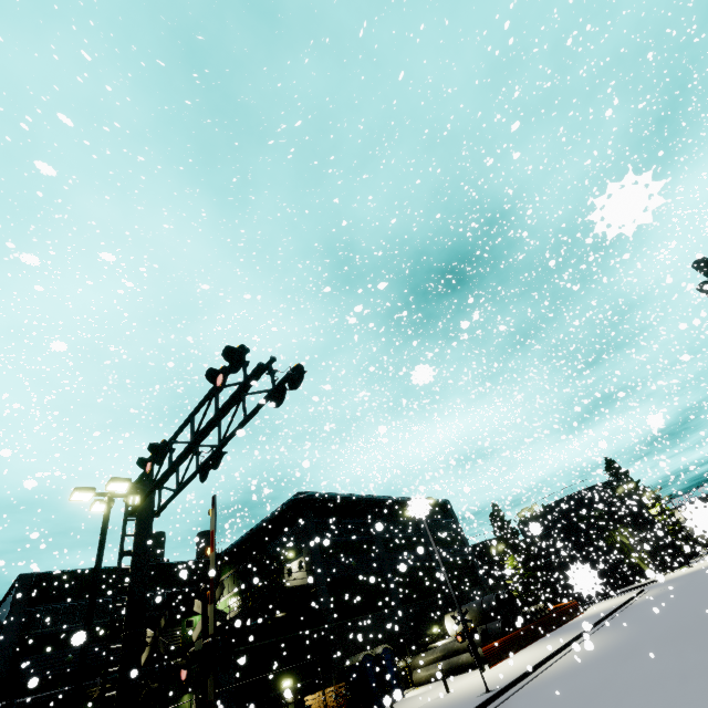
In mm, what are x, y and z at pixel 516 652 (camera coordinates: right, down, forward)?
(10723, 19726, 23422)

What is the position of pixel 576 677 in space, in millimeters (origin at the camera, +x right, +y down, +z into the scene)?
(8373, 12154, 13297)

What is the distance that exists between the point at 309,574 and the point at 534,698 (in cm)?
1882

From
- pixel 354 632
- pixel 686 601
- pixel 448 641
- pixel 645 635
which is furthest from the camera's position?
pixel 448 641

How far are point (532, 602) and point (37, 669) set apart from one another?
58.2 meters

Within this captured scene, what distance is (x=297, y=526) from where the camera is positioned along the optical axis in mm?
30781

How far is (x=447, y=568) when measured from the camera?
127 feet

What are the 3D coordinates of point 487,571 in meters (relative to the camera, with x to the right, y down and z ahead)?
(22.64, 36.92, 60.12)

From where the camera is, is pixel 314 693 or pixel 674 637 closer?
pixel 674 637

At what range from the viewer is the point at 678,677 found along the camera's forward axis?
31.1ft

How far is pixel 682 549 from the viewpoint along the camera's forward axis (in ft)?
186

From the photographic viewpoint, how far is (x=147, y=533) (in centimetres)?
1102

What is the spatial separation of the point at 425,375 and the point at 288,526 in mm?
33526

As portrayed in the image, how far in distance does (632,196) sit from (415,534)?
43220 mm

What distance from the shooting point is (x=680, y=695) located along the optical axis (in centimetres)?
834

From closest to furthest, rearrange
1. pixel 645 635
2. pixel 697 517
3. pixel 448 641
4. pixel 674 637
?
pixel 697 517, pixel 674 637, pixel 645 635, pixel 448 641

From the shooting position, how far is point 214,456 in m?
9.98

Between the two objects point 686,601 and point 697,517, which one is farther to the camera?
point 686,601

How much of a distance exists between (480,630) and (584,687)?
19.1 m

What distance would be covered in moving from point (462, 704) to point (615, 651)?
6.98 meters

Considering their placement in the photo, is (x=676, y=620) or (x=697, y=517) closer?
(x=697, y=517)

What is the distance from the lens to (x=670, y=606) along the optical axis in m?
20.9

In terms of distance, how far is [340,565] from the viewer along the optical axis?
29.7 m
